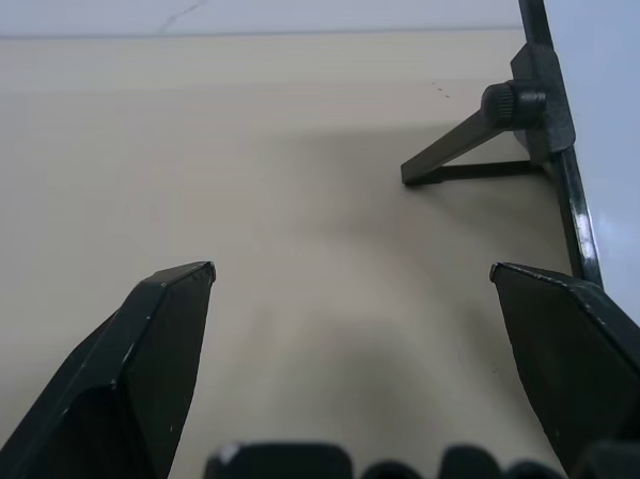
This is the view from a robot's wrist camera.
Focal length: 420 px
* **farther one between the surface at [610, 162] and the surface at [570, 299]:** surface at [610, 162]
* **farther one between the surface at [527, 282] and the surface at [610, 123]:** surface at [610, 123]
* **farther one between the surface at [196, 362] and the surface at [609, 255]:** surface at [609, 255]
